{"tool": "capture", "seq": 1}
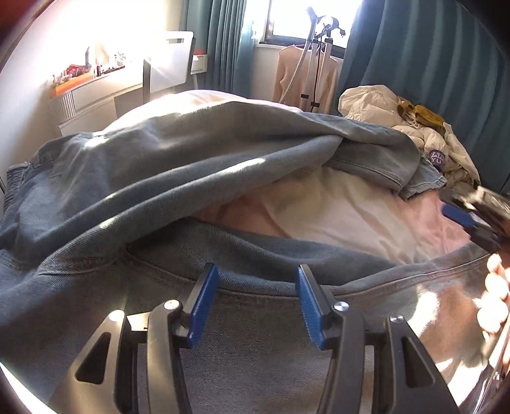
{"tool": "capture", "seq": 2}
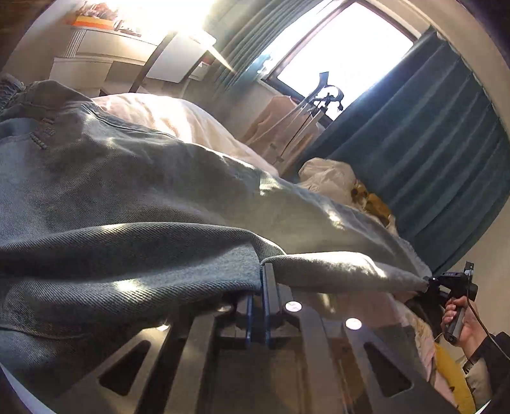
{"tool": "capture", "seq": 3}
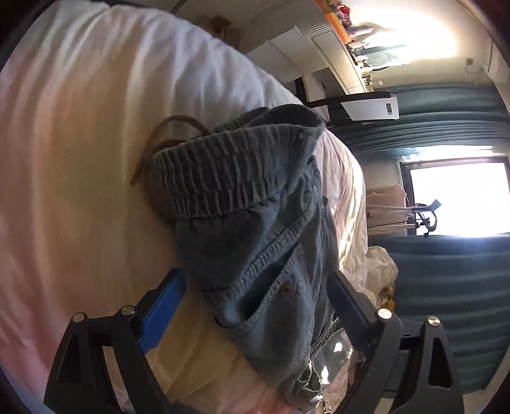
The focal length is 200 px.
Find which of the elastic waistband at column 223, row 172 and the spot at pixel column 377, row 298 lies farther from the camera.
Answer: Farther: the spot at pixel column 377, row 298
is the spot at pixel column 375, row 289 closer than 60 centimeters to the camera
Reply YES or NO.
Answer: NO
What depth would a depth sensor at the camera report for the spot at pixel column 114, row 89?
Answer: It's roughly 10.3 centimeters from the lens.
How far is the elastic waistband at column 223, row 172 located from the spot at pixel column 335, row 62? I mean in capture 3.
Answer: It comes to 111.0 centimeters.
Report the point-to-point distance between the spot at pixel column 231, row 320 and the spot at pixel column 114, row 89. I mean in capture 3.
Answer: ~20.5 centimeters
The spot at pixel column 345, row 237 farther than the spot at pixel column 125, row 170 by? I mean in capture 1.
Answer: Around 3.7 centimeters, I think.
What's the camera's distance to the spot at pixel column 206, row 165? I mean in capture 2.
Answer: About 17.6 centimeters.
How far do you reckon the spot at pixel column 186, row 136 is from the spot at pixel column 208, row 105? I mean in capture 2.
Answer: I'd say 123.9 centimeters.
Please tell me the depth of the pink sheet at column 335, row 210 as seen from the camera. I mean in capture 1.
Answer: Estimated at 21.8 centimeters.
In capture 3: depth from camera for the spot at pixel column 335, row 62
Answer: Close to 78.0 centimeters.
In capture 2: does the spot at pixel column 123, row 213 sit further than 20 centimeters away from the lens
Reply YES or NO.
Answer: NO
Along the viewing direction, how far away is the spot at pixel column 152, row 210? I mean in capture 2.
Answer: Roughly 12.1 centimeters.
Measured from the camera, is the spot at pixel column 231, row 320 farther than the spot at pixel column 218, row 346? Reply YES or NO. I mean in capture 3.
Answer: NO
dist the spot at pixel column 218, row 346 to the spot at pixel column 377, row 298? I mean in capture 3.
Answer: Best guess: 138.4 centimeters.
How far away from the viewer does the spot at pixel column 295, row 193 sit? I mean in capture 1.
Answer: 22.6 centimeters, roughly.
